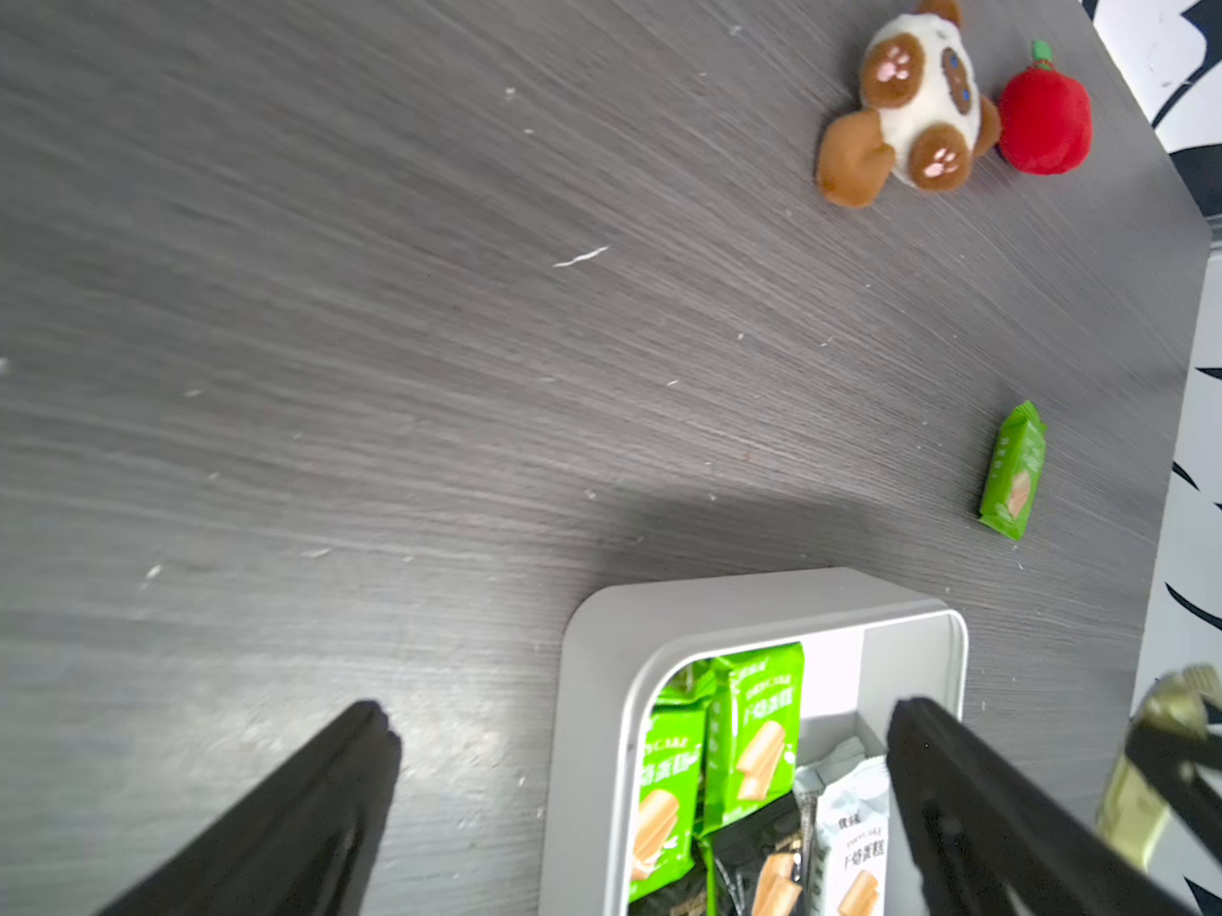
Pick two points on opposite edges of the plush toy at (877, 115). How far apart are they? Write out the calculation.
Physical size ≈ 8.1 cm
Edge pixels: (824, 135), (974, 80)
Size in pixels = √((974 − 824)² + (135 − 80)²) = 160 px
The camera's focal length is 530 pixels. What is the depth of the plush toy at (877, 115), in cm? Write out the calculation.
Distance from the camera = focal length × physical size / size in pixels = 530 × 8.1 / 160 = 26.8 cm
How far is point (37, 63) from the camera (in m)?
0.129
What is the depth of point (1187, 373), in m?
0.583
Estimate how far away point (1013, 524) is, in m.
0.358
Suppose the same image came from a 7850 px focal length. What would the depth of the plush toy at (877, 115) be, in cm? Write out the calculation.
Distance from the camera = focal length × physical size / size in pixels = 7850 × 8.1 / 160 = 397.4 cm
